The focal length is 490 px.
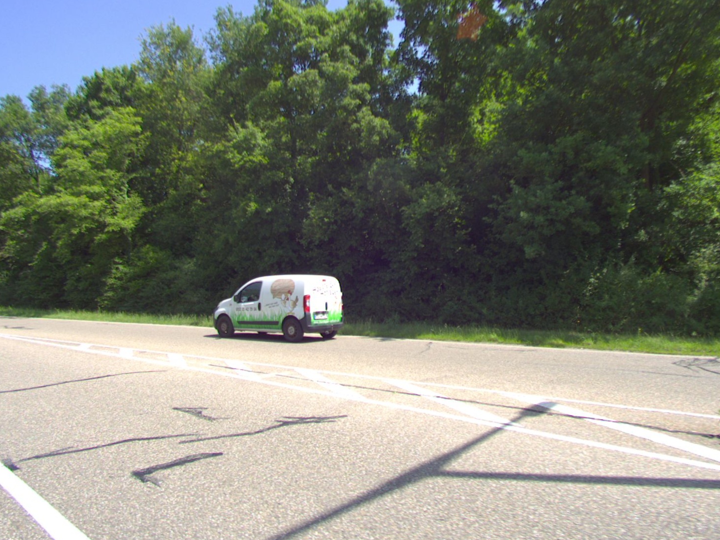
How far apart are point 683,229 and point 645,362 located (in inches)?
342

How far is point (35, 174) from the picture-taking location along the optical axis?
40.9 m

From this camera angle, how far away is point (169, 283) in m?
26.3

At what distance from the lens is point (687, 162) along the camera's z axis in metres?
17.7

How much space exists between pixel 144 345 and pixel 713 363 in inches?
477

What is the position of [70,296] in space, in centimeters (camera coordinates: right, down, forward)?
(-1856, 165, 3117)

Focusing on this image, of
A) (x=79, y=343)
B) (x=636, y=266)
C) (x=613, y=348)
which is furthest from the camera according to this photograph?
(x=636, y=266)

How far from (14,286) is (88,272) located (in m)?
11.3

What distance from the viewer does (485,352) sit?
10.4m

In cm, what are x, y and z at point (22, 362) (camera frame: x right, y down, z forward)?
(-653, 173, 937)

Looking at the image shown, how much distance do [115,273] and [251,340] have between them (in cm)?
1903

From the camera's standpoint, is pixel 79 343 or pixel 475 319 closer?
pixel 79 343

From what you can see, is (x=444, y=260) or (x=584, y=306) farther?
(x=444, y=260)

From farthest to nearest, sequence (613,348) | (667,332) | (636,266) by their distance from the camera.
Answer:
(636,266), (667,332), (613,348)

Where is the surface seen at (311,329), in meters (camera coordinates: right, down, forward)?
(-1.19, 1.40, 12.01)

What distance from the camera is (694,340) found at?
1197 centimetres

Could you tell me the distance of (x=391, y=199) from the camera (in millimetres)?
18185

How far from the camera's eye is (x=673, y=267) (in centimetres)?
1654

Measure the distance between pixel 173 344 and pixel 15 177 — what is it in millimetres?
34004

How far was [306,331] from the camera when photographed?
476 inches

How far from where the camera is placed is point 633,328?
14082 millimetres

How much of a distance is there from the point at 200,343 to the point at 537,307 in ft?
33.2

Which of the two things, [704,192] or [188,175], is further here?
[188,175]
